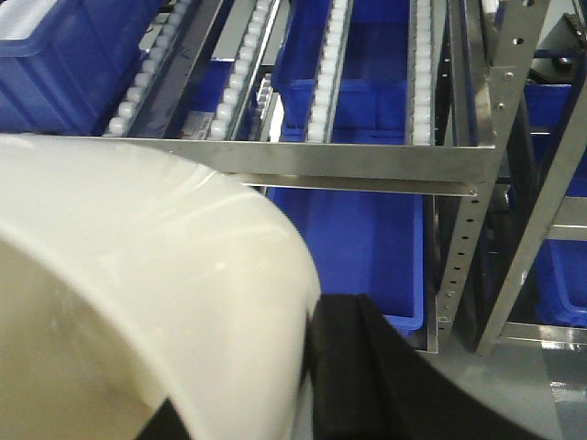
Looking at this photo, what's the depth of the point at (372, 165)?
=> 592 millimeters
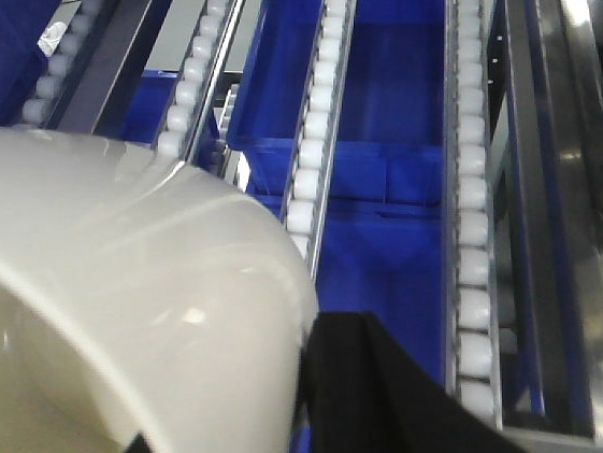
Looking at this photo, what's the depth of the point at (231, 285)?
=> 93 millimeters
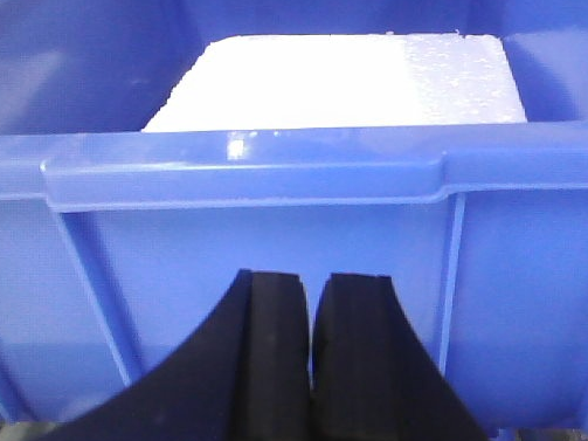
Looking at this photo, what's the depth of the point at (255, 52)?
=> 482 millimeters
